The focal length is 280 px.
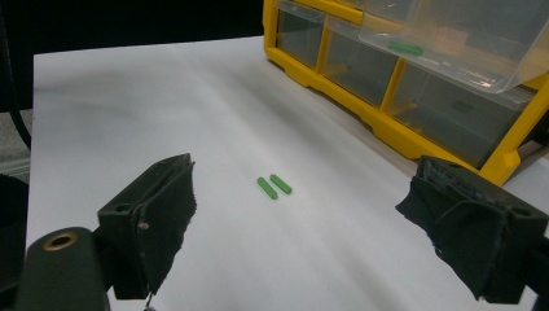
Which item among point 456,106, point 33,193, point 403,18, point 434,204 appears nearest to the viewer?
point 434,204

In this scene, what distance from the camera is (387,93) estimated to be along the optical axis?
314 mm

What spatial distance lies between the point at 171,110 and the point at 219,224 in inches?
7.24

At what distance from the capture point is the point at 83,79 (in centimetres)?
38.7

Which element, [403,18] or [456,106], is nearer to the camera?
[403,18]

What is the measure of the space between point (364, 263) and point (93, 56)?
49.6 centimetres

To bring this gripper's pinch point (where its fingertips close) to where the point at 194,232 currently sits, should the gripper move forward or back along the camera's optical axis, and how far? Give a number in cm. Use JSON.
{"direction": "forward", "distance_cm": 10.1}

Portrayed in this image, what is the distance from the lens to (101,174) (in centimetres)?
25.2

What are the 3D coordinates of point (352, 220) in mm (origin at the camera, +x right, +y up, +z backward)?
(66, -54, -234)

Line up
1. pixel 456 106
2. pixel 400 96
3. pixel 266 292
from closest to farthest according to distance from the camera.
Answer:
1. pixel 266 292
2. pixel 456 106
3. pixel 400 96

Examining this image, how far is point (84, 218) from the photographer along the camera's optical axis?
0.215m

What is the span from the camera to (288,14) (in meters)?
0.430

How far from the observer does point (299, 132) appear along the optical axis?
32.9 centimetres

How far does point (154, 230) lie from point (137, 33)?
27.12 inches

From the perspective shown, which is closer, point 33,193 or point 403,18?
point 403,18

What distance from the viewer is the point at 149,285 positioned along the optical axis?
0.075 metres

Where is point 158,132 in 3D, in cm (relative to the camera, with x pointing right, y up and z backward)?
(-12.5, 2.5, -30.7)

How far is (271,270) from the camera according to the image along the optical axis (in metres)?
0.194

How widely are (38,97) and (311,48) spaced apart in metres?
0.361

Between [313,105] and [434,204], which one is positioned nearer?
[434,204]

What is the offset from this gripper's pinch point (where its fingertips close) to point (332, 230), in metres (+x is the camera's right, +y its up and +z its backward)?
(0.038, -0.051, -0.113)

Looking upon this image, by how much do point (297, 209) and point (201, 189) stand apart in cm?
8.5

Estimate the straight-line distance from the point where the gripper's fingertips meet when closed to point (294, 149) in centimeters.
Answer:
19.2

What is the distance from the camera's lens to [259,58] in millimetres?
500

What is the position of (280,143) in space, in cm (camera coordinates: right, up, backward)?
(0.8, 1.4, -31.0)

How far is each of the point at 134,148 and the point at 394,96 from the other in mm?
283

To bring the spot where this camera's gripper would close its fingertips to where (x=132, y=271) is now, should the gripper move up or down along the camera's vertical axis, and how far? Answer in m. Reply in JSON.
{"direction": "down", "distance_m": 0.021}
